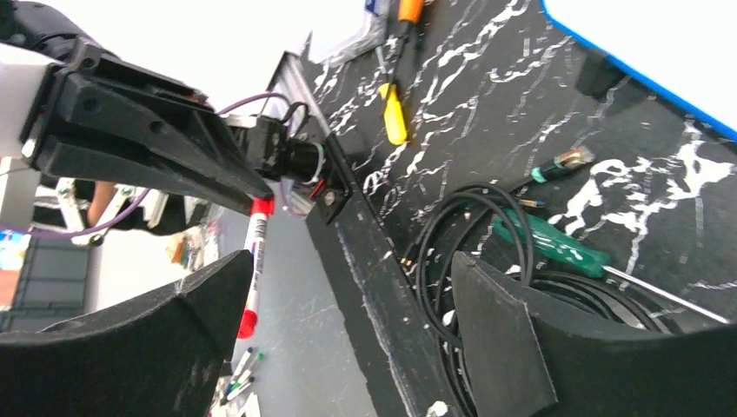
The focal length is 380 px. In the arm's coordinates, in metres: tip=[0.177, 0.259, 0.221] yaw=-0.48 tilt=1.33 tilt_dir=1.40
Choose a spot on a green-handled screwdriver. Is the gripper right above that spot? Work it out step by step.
Green-handled screwdriver: pixel (556, 245)
Where the gripper would land: (569, 287)
Gap right in the picture ≈ 0.001 m
Gap up in the picture ≈ 0.029 m
Picture right, in the arm's axes = (cos(yaw), sin(yaw)) = (cos(-0.48), sin(-0.48)) = (0.887, -0.462)
Picture up, in the arm's axes = (-sin(yaw), cos(yaw)) = (0.462, 0.887)
Move = gap right * picture right + gap up * picture up = 0.001 * (0.887, -0.462) + 0.029 * (0.462, 0.887) = (0.014, 0.025) m
Goal = tip + move = (0.177, 0.259) + (0.014, 0.025) = (0.191, 0.284) m
Distance to move = sqrt(0.014^2 + 0.025^2) = 0.029 m
Lined up (within 0.02 m)? 0.029 >= 0.02, so no
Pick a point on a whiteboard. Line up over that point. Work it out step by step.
Whiteboard: pixel (667, 39)
Where the gripper would land: (569, 287)
Gap right in the picture ≈ 0.095 m
Gap up in the picture ≈ 0.125 m
Picture right, in the arm's axes = (cos(yaw), sin(yaw)) = (cos(-0.48), sin(-0.48)) = (0.887, -0.462)
Picture up, in the arm's axes = (-sin(yaw), cos(yaw)) = (0.462, 0.887)
Move = gap right * picture right + gap up * picture up = 0.095 * (0.887, -0.462) + 0.125 * (0.462, 0.887) = (0.142, 0.067) m
Goal = tip + move = (0.177, 0.259) + (0.142, 0.067) = (0.319, 0.326) m
Distance to move = sqrt(0.142^2 + 0.067^2) = 0.157 m
Lined up already (within 0.02 m)? 0.157 >= 0.02, so no
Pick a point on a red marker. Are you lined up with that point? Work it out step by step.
Red marker: pixel (262, 210)
Where the gripper would land: (569, 287)
Gap right in the picture ≈ -0.106 m
Gap up in the picture ≈ 0.048 m
Picture right, in the arm's axes = (cos(yaw), sin(yaw)) = (cos(-0.48), sin(-0.48)) = (0.887, -0.462)
Picture up, in the arm's axes = (-sin(yaw), cos(yaw)) = (0.462, 0.887)
Move = gap right * picture right + gap up * picture up = -0.106 * (0.887, -0.462) + 0.048 * (0.462, 0.887) = (-0.072, 0.092) m
Goal = tip + move = (0.177, 0.259) + (-0.072, 0.092) = (0.105, 0.351) m
Distance to move = sqrt((-0.072)^2 + 0.092^2) = 0.117 m
Lined up (within 0.02 m)? 0.117 >= 0.02, so no
